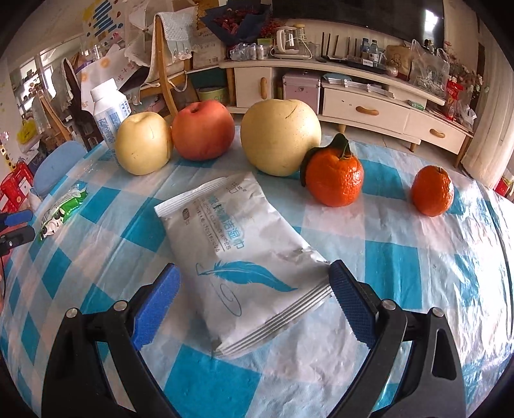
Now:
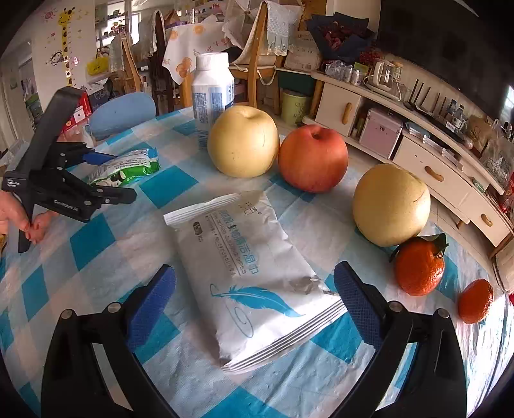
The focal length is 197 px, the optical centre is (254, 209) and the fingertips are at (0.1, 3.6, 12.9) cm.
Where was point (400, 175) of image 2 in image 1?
[267, 103]
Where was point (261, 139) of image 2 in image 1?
[150, 133]
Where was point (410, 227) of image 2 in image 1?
[295, 141]
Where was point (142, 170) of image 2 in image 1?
[75, 201]
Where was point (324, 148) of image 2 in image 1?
[202, 116]
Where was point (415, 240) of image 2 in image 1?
[312, 152]
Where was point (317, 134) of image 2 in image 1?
[196, 109]
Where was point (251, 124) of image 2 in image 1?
[139, 125]
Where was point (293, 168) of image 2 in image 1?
[183, 144]
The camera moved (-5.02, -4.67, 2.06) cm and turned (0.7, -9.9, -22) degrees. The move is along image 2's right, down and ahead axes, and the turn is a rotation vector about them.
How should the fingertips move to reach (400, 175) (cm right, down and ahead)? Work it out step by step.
Same point in image 1: (267, 103)
Lens distortion: too large to triangulate
Depth ~ 12.9 cm
Right of the camera ~ 12.2 cm
Down from the camera ~ -2.8 cm
Offset = (right, down, depth) - fingertips = (12.2, -2.8, 12.9) - (0.1, 3.6, 12.9) = (12.1, -6.4, 0.0) cm
If I closed now, would that point be between the fingertips? no
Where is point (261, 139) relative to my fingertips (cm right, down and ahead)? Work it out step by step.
Same point in image 1: (150, 133)
Lens distortion: too large to triangulate
Depth ~ 18.1 cm
Right of the camera ~ 0.7 cm
Down from the camera ~ -6.7 cm
Offset = (right, down, depth) - fingertips = (0.7, -6.7, 18.1) - (0.1, 3.6, 12.9) = (0.6, -10.3, 5.2) cm
If I closed now, would that point be between the fingertips? no
